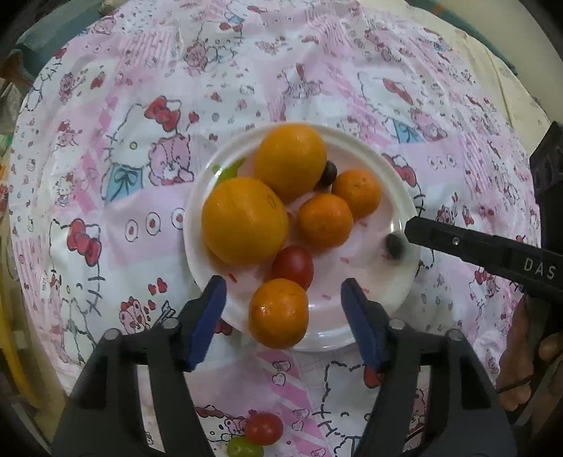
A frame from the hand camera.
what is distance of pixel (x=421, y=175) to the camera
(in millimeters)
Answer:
205 mm.
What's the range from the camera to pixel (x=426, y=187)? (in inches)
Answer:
8.0 in.
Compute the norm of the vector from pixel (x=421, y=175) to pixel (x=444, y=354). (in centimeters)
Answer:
20.9 cm.
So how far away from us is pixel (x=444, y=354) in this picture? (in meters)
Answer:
0.053 m.
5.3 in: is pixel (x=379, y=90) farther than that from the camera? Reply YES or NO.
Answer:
YES.
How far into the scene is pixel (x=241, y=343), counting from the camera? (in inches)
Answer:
5.8 in.
